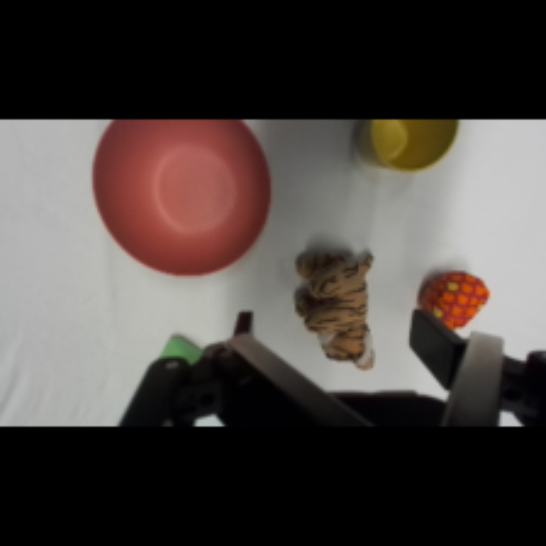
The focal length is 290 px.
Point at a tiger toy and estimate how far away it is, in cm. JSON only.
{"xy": [335, 305], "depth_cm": 31.2}
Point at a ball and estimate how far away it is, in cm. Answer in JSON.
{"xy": [454, 298], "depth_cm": 31.8}
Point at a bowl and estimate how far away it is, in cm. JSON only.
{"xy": [184, 193], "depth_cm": 33.8}
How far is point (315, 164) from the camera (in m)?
0.336
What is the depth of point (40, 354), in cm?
38.4
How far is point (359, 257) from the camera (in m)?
0.360
